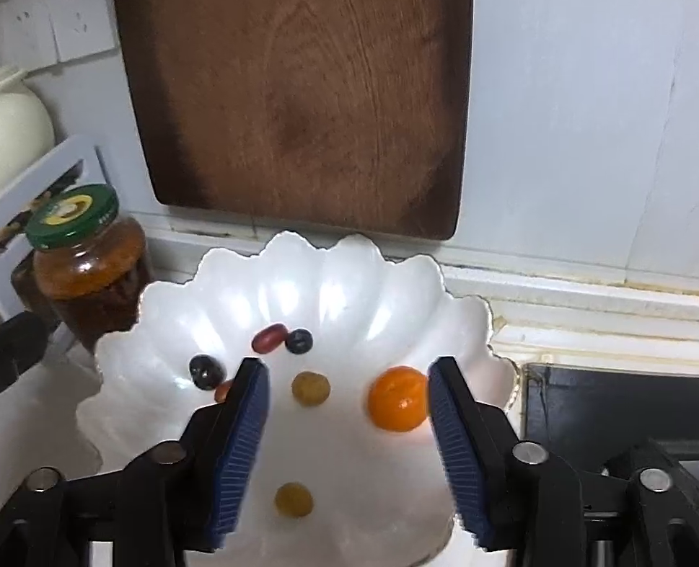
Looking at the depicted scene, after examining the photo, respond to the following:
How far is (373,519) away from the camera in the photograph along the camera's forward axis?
0.249 meters

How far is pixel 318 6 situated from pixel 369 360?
26.0 cm

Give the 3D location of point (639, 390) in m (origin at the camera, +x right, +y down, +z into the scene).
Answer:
(0.236, 0.092, 0.301)

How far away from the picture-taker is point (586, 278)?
1.130 ft

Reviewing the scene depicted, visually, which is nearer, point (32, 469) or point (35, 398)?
point (32, 469)

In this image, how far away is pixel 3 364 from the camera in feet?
0.345

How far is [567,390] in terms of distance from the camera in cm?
31.3

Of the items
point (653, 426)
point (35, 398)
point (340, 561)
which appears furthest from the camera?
point (35, 398)

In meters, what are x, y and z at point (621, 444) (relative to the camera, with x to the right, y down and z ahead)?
(0.200, 0.123, 0.270)

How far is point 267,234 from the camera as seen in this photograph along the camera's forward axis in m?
0.413

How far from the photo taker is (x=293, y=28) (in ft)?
0.815

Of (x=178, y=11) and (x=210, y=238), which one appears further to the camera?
(x=210, y=238)

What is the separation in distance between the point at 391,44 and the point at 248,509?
30.5 centimetres

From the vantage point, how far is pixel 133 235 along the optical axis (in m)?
0.322

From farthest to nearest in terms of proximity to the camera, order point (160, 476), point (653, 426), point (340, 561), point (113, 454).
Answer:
1. point (653, 426)
2. point (113, 454)
3. point (340, 561)
4. point (160, 476)

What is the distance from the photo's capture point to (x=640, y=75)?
0.741 ft

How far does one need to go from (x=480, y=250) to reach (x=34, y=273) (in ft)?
1.270

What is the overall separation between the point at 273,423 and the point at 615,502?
0.896ft

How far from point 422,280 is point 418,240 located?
42mm

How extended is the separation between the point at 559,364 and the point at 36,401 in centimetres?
46.2

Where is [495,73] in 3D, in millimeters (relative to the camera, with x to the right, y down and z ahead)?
(98, -138, 261)

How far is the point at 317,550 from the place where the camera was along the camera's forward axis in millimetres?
231

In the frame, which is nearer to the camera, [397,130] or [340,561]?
[340,561]
